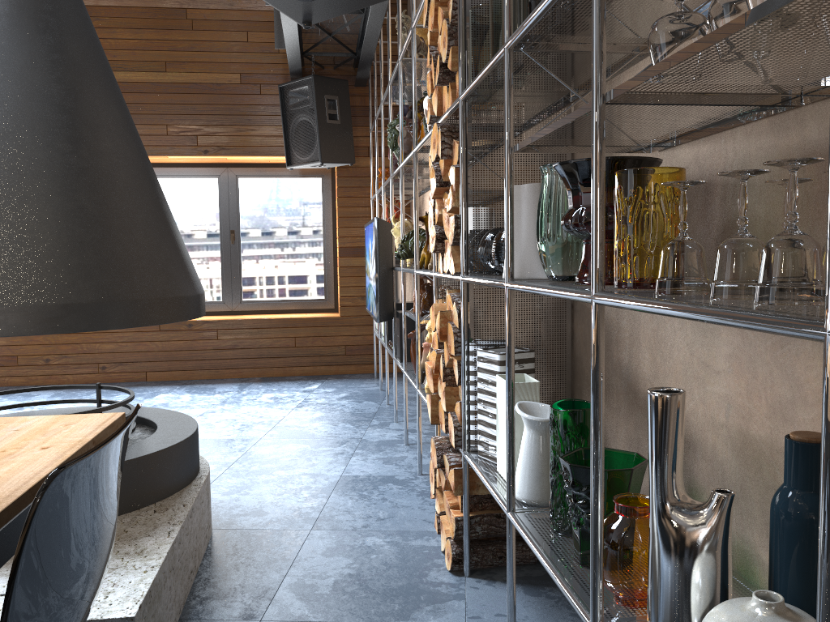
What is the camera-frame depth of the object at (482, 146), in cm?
249.3
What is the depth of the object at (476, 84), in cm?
245.0
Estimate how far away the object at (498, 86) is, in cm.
236.2
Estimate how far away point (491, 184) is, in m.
2.329
